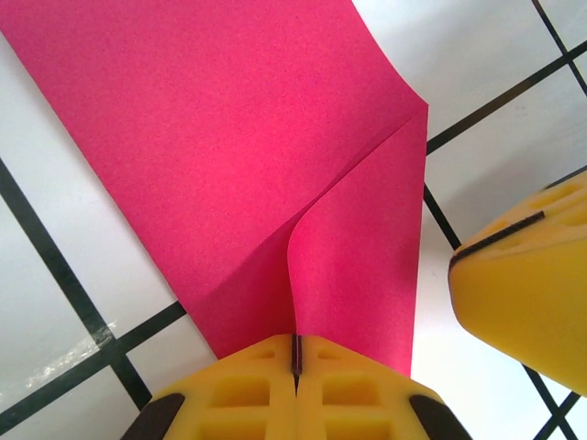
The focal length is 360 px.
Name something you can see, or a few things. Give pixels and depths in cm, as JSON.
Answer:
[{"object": "paper", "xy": [358, 248], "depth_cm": 10.5}]

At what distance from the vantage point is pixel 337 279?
101 mm

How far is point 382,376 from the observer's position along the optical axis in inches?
2.77

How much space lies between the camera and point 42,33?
89mm

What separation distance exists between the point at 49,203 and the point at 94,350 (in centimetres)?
3.6

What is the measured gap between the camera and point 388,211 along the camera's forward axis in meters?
0.111

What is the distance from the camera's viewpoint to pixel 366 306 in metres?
0.103

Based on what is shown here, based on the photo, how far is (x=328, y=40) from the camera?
11.5cm

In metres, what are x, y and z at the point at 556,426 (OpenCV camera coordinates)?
(0.089, 0.069, 0.121)

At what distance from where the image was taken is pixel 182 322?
0.090m

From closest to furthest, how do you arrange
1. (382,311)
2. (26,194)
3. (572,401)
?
(26,194) < (382,311) < (572,401)

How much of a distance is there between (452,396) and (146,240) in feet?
0.330

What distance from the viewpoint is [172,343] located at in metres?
0.088

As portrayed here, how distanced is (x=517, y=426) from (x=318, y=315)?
0.079 meters

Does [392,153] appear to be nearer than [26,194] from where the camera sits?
No

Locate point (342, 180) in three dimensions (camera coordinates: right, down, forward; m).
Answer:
(0.015, -0.012, 0.108)

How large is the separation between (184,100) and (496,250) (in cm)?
8.4

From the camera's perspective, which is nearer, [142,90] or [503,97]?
[142,90]
